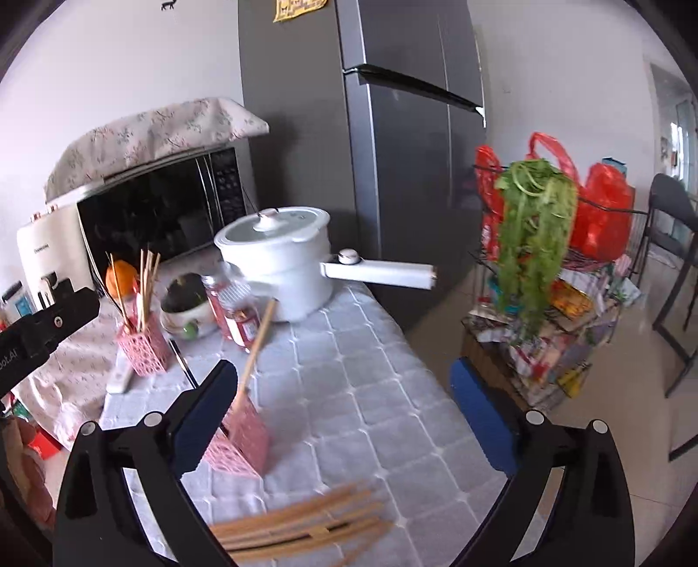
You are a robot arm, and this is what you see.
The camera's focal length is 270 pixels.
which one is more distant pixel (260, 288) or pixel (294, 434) Pixel (260, 288).
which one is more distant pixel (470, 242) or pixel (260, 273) Pixel (470, 242).
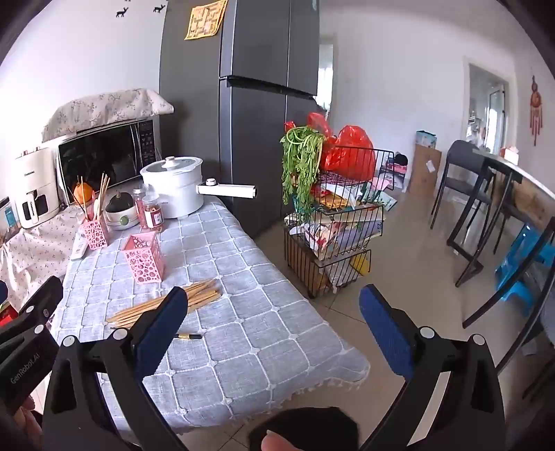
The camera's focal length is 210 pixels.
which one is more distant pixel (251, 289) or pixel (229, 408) Pixel (251, 289).
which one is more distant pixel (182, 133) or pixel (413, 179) Pixel (413, 179).
